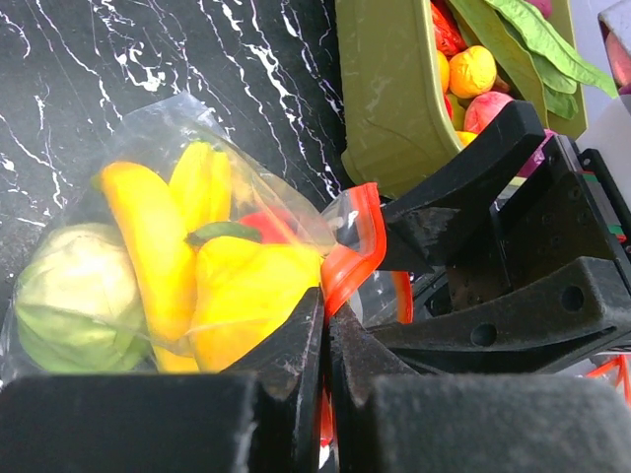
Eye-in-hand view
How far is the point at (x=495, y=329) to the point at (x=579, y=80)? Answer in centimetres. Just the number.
43.0
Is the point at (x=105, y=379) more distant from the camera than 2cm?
Yes
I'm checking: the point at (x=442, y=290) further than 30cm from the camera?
Yes
